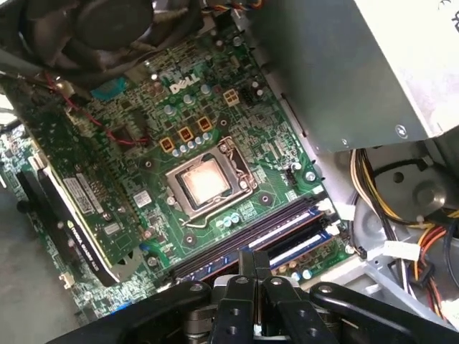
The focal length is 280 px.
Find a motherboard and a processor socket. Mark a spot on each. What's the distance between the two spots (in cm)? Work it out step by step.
Motherboard: at (179, 168), depth ≈ 24.3 cm
Processor socket: at (211, 182), depth ≈ 24.1 cm
Gap across the image ≈ 3.0 cm
Depth gap = 24.3 - 24.1 = 0.2 cm
Total distance = √(gap across the image² + depth gap²) = √(3.0² + 0.2²) = 3.0 cm
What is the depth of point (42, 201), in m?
0.25
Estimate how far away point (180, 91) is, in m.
0.24
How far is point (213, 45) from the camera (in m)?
0.24
